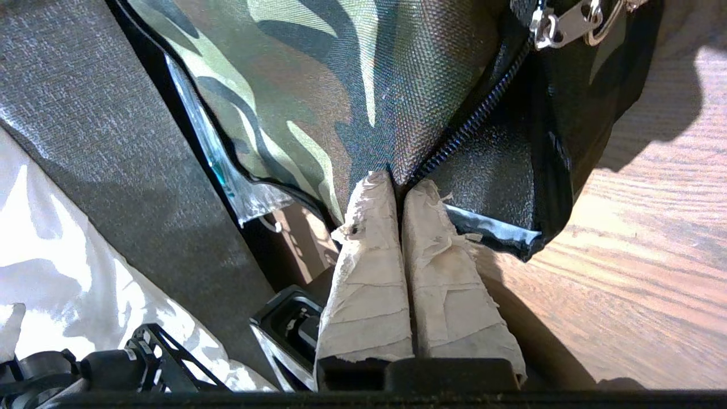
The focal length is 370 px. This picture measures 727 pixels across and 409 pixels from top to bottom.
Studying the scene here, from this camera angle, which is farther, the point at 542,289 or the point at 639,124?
the point at 542,289

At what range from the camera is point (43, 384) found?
19.87 inches

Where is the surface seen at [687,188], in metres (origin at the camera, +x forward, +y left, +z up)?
(0.281, -0.251, 0.015)

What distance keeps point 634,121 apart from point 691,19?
74 mm

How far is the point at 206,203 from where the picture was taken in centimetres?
77.2

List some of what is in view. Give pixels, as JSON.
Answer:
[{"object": "zipper", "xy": [471, 128]}]

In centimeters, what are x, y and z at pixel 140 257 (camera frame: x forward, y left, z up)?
(70.2, 43.6, -9.7)

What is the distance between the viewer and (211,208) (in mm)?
783

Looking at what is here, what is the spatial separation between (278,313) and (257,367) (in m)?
0.639

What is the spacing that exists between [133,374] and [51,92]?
1.491 ft

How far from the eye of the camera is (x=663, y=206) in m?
0.301

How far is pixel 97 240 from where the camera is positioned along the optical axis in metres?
0.635

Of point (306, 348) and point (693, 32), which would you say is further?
point (306, 348)

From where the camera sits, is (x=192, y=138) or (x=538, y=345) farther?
(x=192, y=138)

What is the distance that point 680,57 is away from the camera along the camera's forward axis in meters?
0.239

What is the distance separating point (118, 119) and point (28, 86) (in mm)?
115

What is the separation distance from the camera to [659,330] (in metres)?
0.376

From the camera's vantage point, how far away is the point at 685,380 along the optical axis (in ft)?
1.285
